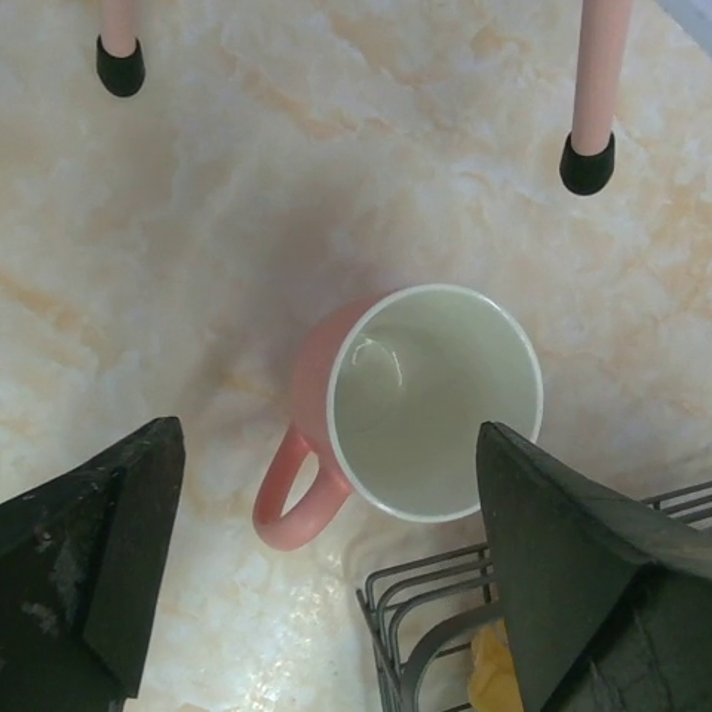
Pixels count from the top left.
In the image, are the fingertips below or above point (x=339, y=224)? below
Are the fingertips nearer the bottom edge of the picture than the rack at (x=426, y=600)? no
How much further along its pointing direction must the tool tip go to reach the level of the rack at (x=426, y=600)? 3.2 centimetres
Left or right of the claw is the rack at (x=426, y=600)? right
